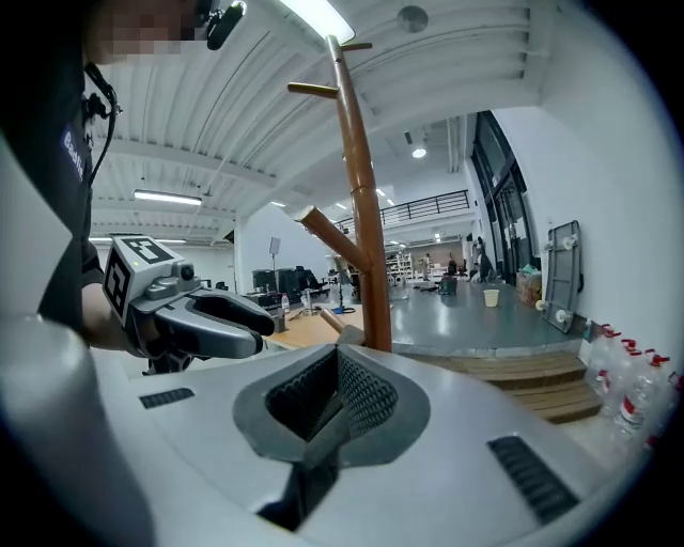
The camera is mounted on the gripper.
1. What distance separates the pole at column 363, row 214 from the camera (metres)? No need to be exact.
0.2
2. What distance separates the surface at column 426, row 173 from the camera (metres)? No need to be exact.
5.0
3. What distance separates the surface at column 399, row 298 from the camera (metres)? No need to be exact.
3.8
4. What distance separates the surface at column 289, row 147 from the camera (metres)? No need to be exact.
1.9
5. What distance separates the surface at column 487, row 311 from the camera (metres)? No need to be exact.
1.9
